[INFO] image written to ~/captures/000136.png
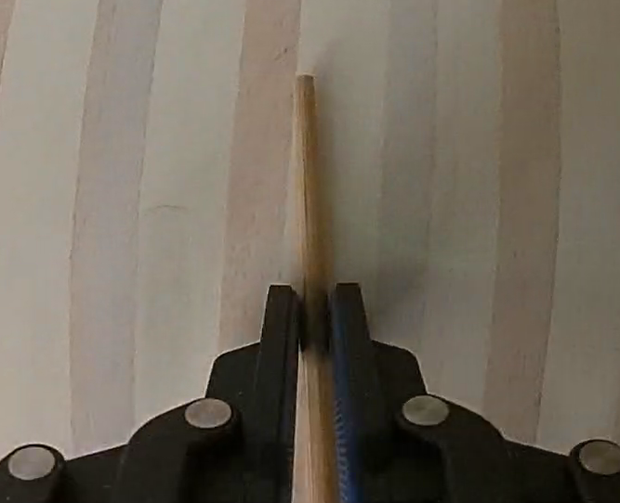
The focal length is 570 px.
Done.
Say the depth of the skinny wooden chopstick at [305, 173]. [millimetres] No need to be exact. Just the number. 140
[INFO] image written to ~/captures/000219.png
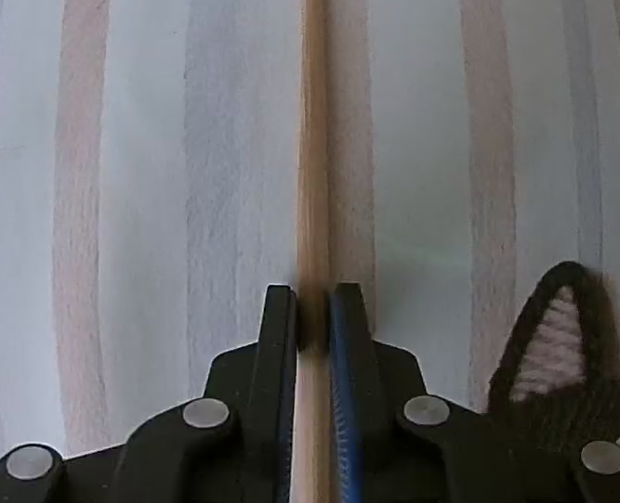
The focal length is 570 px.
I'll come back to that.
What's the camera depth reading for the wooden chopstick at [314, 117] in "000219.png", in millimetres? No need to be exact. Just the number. 126
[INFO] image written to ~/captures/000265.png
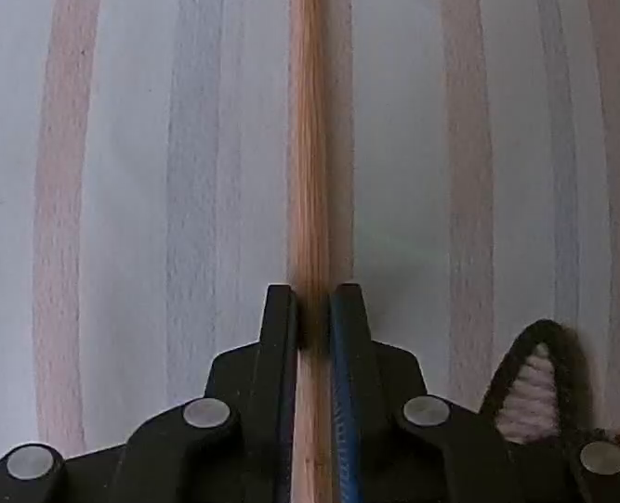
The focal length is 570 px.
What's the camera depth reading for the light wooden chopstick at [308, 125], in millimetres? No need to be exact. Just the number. 132
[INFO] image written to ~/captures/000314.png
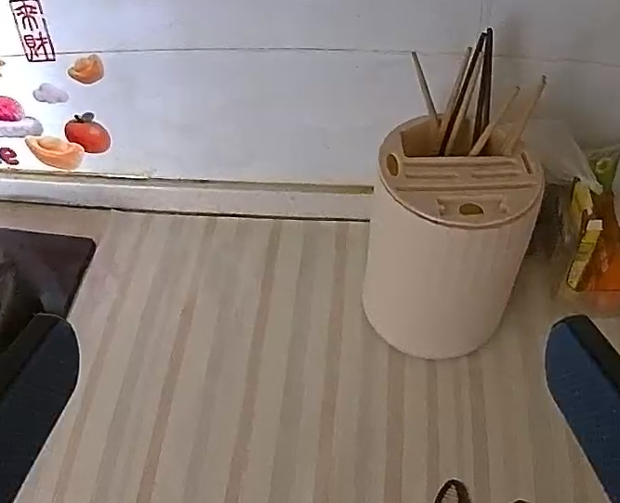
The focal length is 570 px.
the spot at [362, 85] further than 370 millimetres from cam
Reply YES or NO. YES
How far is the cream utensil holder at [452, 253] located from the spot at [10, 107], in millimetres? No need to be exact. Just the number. 504
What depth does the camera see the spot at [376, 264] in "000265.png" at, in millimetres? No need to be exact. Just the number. 136
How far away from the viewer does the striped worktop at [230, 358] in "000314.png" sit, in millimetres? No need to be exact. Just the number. 552
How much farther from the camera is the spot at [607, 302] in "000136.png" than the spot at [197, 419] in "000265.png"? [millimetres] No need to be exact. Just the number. 64
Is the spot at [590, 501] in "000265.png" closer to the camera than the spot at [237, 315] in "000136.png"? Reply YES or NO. YES
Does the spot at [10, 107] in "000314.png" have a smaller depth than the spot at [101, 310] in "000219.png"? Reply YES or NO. NO
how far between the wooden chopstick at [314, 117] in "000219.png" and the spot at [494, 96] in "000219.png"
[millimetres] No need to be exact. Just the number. 42
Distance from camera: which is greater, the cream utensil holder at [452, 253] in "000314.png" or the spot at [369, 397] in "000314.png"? spot at [369, 397] in "000314.png"
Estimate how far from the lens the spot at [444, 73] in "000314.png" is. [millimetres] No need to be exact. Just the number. 522
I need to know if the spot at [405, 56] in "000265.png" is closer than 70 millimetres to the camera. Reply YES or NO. NO
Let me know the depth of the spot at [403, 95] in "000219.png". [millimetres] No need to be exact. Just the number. 126
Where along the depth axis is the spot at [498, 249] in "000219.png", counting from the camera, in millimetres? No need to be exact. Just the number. 130
